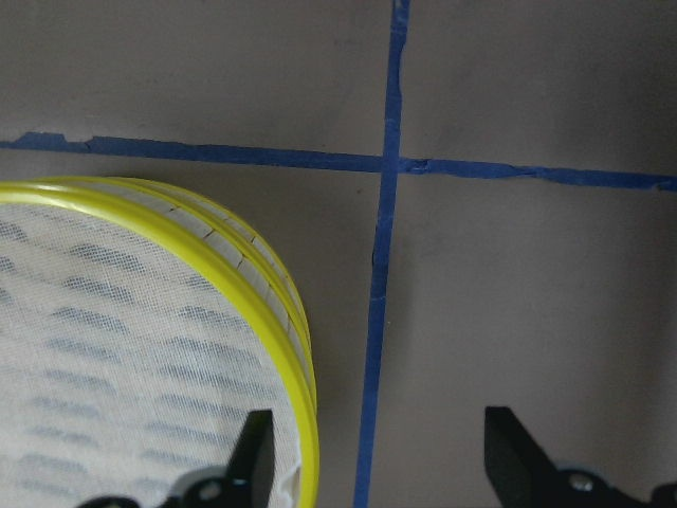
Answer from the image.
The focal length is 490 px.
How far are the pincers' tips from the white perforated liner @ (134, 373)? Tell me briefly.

Measured from the fingertips, the white perforated liner @ (134, 373) is 4.7 inches away.

